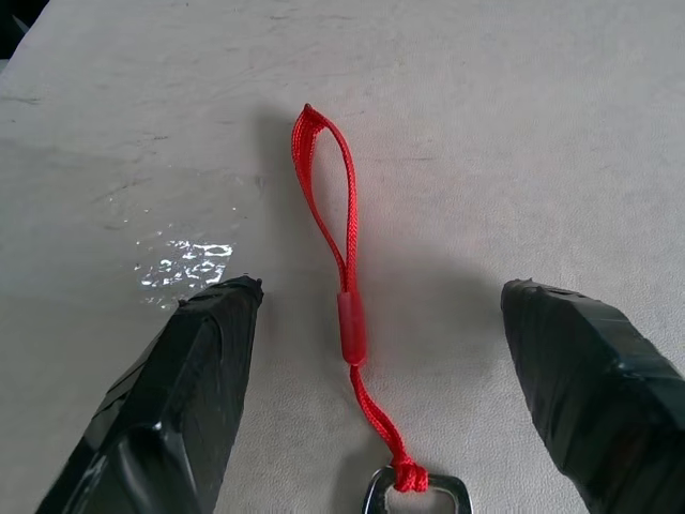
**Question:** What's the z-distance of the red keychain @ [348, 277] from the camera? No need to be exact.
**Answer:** 104 mm.

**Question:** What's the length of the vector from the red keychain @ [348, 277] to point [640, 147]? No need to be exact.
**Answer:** 97 mm.

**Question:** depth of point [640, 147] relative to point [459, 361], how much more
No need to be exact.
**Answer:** 25 mm.

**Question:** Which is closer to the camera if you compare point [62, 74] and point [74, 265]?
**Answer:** Point [74, 265].

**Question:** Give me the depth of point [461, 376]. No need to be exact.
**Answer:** 97 mm.

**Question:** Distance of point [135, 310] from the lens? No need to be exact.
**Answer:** 105 mm.

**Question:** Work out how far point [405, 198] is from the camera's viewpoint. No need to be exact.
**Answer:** 117 mm.

